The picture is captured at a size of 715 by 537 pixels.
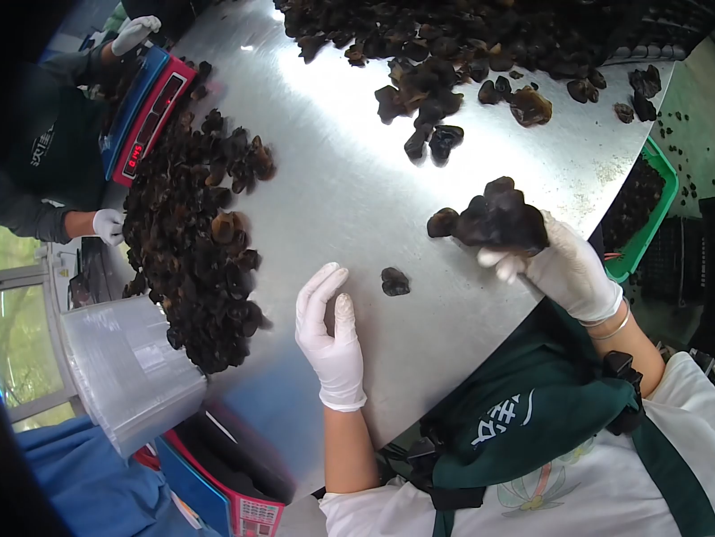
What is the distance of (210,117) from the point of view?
0.367m

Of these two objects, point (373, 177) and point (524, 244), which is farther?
point (373, 177)

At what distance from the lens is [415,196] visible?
286mm

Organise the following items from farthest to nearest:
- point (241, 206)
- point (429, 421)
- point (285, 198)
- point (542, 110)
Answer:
point (429, 421)
point (241, 206)
point (285, 198)
point (542, 110)

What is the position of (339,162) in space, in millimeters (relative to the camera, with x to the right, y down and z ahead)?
(-24, -126, 312)

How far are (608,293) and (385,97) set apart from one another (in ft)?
1.020

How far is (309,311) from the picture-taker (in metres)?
0.265

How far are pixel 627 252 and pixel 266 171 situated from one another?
115.0cm

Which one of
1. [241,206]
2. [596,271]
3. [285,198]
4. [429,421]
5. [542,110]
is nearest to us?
[596,271]

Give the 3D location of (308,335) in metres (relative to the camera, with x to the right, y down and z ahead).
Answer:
(-0.049, 0.065, 0.262)

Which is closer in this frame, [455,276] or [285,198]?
[455,276]

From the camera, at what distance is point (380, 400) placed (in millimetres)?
317

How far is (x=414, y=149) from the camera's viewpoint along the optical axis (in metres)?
0.274

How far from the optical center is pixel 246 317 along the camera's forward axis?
14.17 inches

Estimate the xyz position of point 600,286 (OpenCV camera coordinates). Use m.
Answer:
(0.199, 0.014, 0.161)

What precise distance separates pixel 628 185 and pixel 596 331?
0.926 meters

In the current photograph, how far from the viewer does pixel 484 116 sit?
0.254 meters

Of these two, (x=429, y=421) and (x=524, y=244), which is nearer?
(x=524, y=244)

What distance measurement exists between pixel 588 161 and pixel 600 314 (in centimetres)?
18.1

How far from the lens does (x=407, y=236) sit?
0.291 m

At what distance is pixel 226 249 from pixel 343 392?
248 millimetres

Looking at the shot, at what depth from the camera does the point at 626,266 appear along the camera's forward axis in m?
0.600

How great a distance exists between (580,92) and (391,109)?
0.792ft
